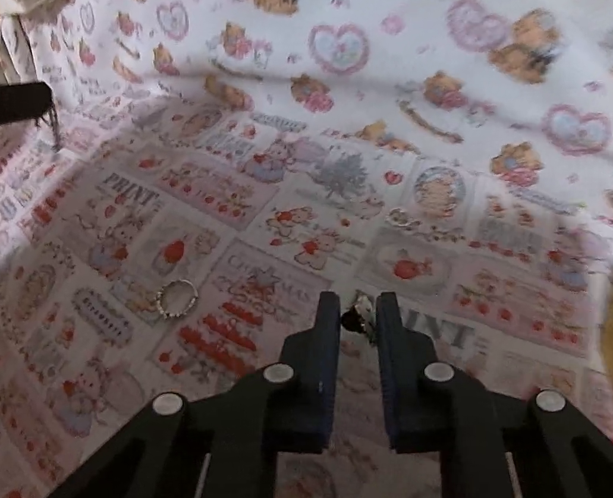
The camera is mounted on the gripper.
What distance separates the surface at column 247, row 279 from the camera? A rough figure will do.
17 centimetres

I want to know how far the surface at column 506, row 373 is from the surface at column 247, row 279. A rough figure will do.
12 centimetres

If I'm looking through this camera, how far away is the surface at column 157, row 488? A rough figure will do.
5 centimetres

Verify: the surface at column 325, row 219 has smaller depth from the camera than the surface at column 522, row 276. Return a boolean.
false

